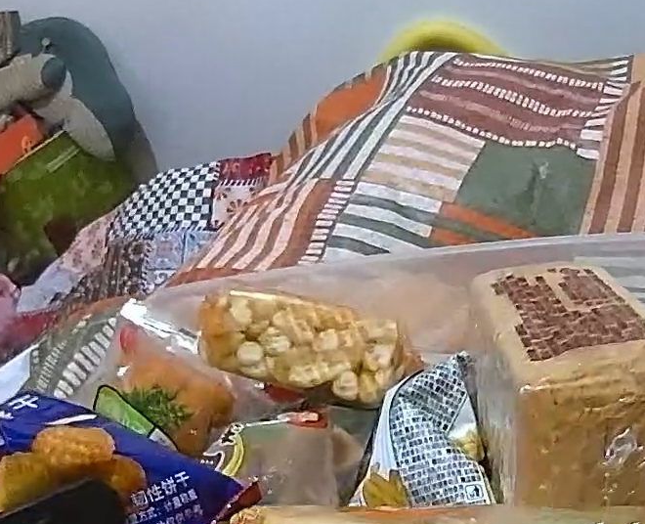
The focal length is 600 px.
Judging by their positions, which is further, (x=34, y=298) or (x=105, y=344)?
(x=34, y=298)

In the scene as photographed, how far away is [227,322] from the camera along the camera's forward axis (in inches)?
8.49

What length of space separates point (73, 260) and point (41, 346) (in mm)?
704

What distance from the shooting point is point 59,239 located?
50.69 inches

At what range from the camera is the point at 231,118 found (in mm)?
1698

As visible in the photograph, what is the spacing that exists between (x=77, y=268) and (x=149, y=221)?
8.03 inches

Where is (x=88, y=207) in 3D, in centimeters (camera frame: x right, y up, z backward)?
(-66.4, 18.3, -162.9)

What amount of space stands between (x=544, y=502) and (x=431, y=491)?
5.2 centimetres

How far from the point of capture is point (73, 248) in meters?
1.199

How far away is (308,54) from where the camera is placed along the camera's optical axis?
1534 mm

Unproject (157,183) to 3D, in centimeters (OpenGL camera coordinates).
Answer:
(-30.7, 15.6, -109.7)

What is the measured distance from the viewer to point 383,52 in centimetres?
147.4

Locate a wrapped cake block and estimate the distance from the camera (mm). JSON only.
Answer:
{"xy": [593, 398], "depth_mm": 99}

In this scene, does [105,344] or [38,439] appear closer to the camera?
[38,439]

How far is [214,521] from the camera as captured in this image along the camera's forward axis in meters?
0.143

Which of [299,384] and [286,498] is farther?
[299,384]

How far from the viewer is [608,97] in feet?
1.915

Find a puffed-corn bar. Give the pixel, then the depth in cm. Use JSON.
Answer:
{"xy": [305, 349], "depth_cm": 20.8}
